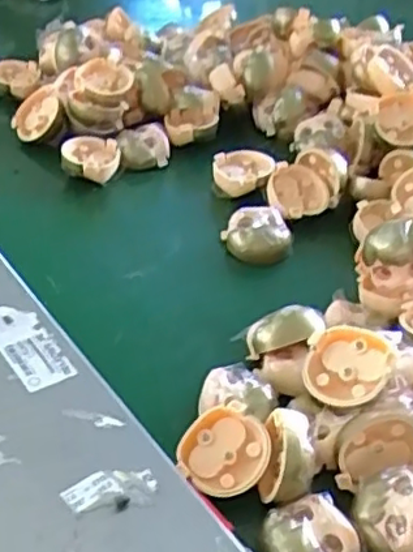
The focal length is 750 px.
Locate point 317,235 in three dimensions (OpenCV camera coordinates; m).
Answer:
(0.089, -0.031, 0.629)

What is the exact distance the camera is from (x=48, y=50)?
775 millimetres

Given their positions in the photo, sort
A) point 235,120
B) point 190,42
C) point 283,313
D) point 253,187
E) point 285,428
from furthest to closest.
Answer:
point 190,42 > point 235,120 > point 253,187 > point 283,313 > point 285,428

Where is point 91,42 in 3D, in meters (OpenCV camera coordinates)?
(-0.111, -0.220, 0.738)

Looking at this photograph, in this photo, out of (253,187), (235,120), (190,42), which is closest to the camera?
(253,187)

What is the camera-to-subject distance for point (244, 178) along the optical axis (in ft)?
2.070

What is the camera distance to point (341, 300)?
514 mm

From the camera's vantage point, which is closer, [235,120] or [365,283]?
[365,283]

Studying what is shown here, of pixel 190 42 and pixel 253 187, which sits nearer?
pixel 253 187

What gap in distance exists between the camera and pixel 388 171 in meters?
0.647

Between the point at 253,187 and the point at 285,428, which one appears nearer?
the point at 285,428

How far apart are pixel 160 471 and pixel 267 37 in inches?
22.32

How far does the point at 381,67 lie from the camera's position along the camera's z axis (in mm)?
710

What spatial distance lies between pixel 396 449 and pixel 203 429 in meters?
0.104

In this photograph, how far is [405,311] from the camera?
0.489 metres

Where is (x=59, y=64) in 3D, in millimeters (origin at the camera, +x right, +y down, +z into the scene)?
(-147, -206, 760)

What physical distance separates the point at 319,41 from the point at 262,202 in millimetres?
218

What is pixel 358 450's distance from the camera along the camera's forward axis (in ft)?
1.321

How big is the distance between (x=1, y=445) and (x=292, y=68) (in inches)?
19.70

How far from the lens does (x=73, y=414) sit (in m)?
0.400

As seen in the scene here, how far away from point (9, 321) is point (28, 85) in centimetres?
37.9

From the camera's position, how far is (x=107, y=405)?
405 millimetres

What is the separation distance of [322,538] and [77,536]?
121 mm
